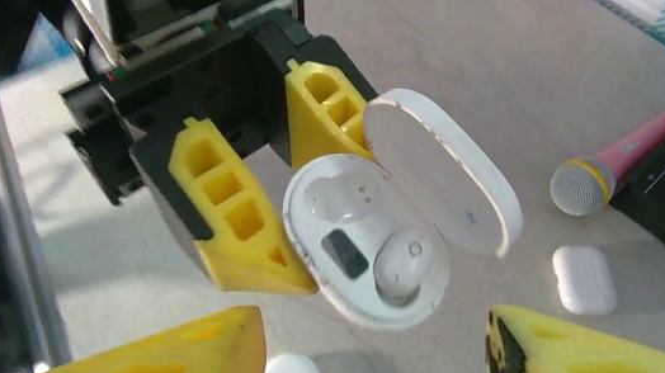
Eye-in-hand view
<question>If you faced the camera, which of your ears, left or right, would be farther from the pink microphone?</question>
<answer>right</answer>
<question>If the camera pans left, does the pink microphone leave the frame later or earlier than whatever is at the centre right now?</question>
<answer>earlier</answer>
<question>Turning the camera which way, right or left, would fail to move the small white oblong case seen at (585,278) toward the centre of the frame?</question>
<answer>left</answer>
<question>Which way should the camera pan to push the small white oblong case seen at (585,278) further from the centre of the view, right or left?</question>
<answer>left</answer>
